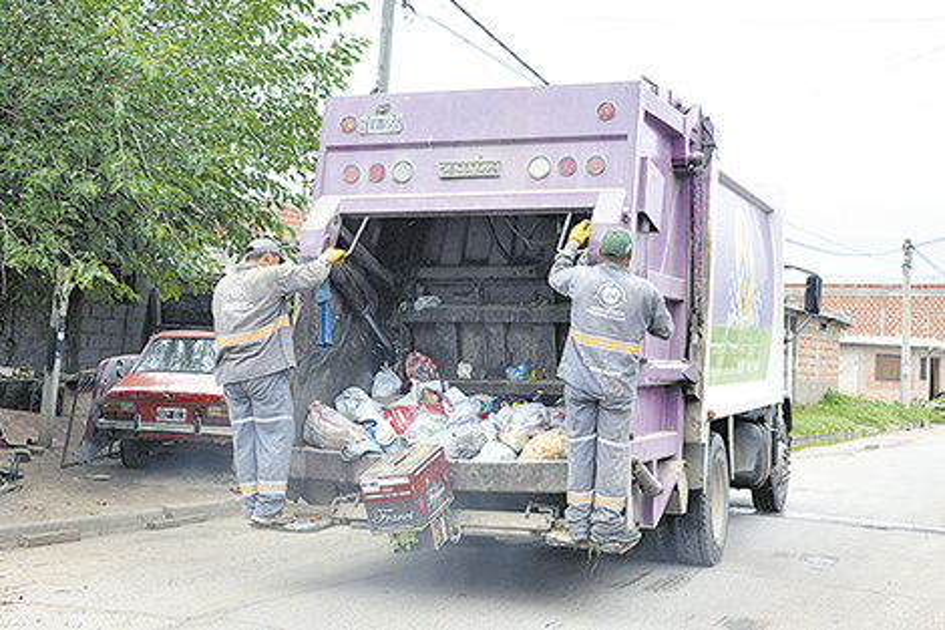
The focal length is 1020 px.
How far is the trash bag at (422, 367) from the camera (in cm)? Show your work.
Edge pixels: (404, 366), (437, 366)
Real span ≈ 22.7 cm
Apparent span = 437 − 404 = 33 px
Depth = focal length × real span ÷ apparent span = 1020 × 22.7 ÷ 33 = 701.6 cm
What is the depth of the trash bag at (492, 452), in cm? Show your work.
Edge pixels: (473, 457), (517, 457)
Real span ≈ 24.0 cm
Apparent span = 517 − 473 = 44 px
Depth = focal length × real span ÷ apparent span = 1020 × 24.0 ÷ 44 = 556.4 cm
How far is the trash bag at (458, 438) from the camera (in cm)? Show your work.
Edge pixels: (435, 440), (488, 440)
Real span ≈ 29.3 cm
Apparent span = 488 − 435 = 53 px
Depth = focal length × real span ÷ apparent span = 1020 × 29.3 ÷ 53 = 563.9 cm
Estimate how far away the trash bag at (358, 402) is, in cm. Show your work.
Edge pixels: (340, 393), (375, 420)
Real span ≈ 27.4 cm
Apparent span = √((375 − 340)² + (420 − 393)²) = 44 px
Depth = focal length × real span ÷ apparent span = 1020 × 27.4 ÷ 44 = 635.2 cm
